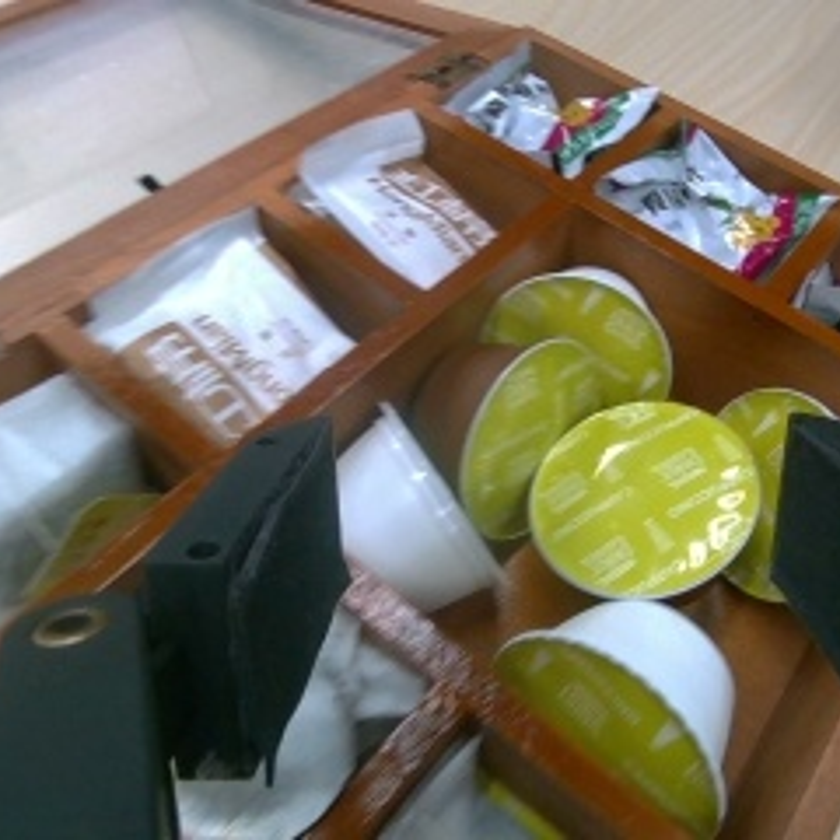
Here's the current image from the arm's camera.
> how wide the yellow coffee pod seen at <642, 498> is? Measure in centimeters.
The breadth of the yellow coffee pod seen at <642, 498> is about 5.3 centimeters.
